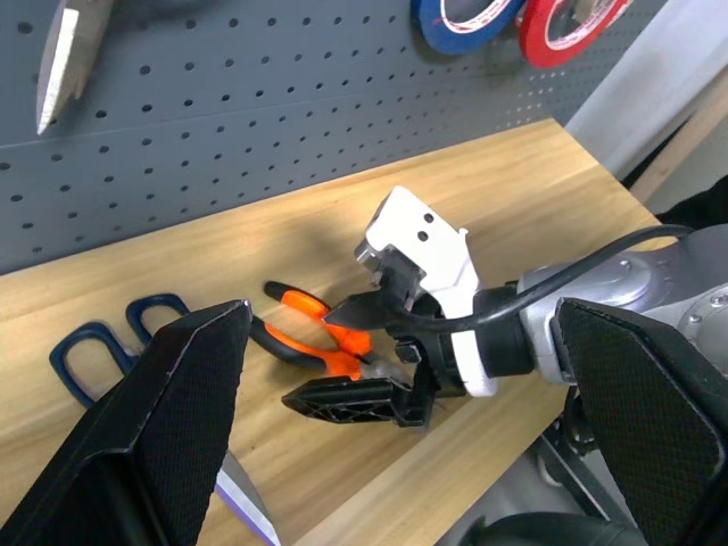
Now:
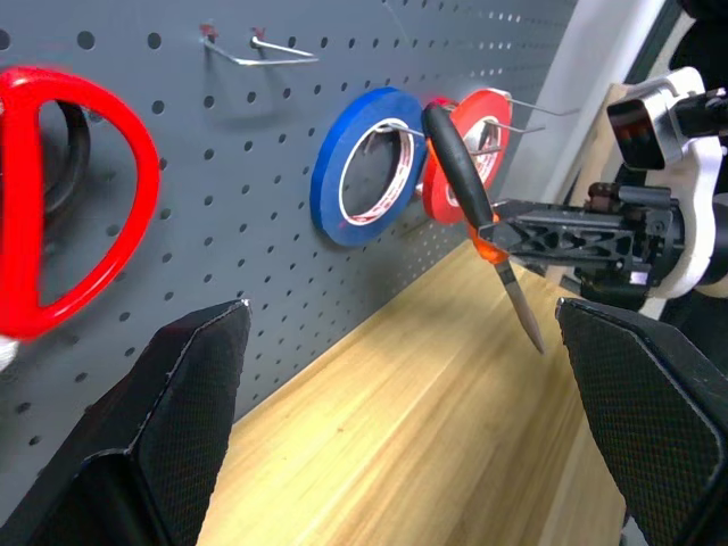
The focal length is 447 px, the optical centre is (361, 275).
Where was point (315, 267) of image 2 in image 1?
[399, 65]
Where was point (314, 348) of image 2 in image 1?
[375, 152]
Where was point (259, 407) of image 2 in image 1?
[314, 180]
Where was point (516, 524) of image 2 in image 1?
hidden
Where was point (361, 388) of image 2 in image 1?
hidden
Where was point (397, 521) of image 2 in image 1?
hidden
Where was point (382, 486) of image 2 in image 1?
hidden
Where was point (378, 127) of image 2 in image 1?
out of view
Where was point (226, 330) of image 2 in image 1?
on the gripper
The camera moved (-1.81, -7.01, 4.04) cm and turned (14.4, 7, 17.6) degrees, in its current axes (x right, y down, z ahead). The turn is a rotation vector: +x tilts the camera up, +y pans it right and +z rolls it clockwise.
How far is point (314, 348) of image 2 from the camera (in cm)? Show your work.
Match in image 1: (375, 152)
Lens distortion: small
With the camera's turn undone = (375, 152) rotated by (-14.4, -7, -17.6) degrees = (301, 275)
Disparity in y = 275 − 348 = -73 px
Pixels from centre = 275 − 275 = 0 px
Depth = (focal length × move down − pixels from centre × move ahead) / disparity = (447 × (-7.01) − 0 × 4.04) / (-73) = (-3133.47 − 0) / (-73) = -3133.47 / (-73) = 42.9 cm
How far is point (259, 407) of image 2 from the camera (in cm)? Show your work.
Match in image 1: (314, 180)
Lens distortion: small
With the camera's turn undone = (314, 180) rotated by (-14.4, -7, -17.6) degrees = (250, 318)
Disparity in y = 318 − 407 = -89 px
Pixels from centre = 318 − 275 = 43 px
Depth = (focal length × move down − pixels from centre × move ahead) / disparity = (447 × (-7.01) − 43 × 4.04) / (-89) = (-3133.47 − 173.72) / (-89) = -3307.19 / (-89) = 37.2 cm
